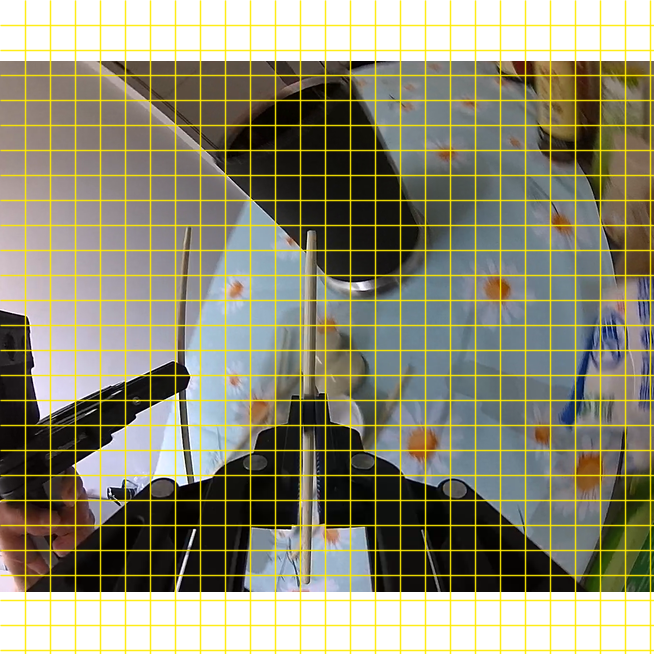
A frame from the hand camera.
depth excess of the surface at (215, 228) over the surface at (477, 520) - 1548 mm
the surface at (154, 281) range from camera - 1303 mm
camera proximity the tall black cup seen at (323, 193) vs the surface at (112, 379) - the tall black cup seen at (323, 193)
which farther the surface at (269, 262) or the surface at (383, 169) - the surface at (269, 262)
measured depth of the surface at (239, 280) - 364 mm
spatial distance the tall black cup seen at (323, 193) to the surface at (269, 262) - 192 mm
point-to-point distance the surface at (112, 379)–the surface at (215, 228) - 1025 mm
